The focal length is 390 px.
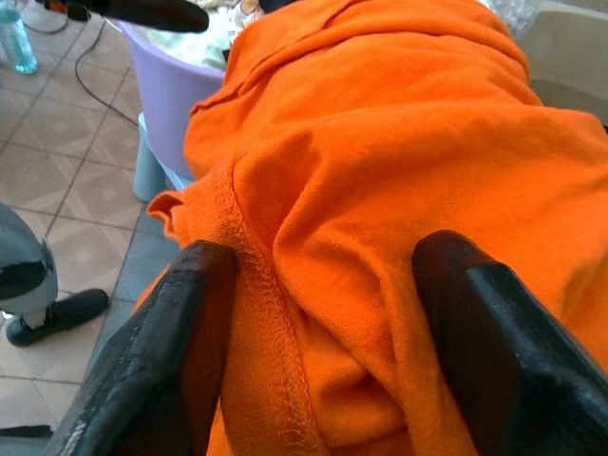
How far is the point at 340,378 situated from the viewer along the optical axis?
0.08m

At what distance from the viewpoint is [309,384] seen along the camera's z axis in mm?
82

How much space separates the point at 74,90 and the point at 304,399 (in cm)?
121.0

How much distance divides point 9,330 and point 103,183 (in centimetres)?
37.0

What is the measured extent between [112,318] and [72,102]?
0.61m

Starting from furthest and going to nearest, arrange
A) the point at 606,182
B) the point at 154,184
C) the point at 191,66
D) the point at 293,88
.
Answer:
the point at 154,184 > the point at 191,66 > the point at 293,88 > the point at 606,182

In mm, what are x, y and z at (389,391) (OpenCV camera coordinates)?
(17, 34, 77)

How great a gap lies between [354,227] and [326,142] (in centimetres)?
2.3

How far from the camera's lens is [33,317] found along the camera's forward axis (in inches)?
28.45

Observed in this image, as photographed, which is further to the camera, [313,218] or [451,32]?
[451,32]

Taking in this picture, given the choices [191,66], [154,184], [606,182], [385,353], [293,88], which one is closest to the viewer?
[385,353]

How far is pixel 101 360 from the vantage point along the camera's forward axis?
6.0cm

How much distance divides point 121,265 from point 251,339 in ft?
2.82

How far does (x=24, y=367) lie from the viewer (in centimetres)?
70.4

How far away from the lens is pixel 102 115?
1.02 metres

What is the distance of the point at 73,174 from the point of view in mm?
927

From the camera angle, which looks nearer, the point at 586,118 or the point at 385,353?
the point at 385,353

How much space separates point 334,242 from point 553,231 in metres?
0.06

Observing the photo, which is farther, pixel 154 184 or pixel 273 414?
pixel 154 184

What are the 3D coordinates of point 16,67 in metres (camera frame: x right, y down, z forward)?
(-0.781, -0.417, 1.043)

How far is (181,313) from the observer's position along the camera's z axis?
0.209 feet

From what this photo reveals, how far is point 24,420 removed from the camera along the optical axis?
665mm

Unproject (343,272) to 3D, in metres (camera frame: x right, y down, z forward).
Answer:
(0.009, 0.012, 0.093)
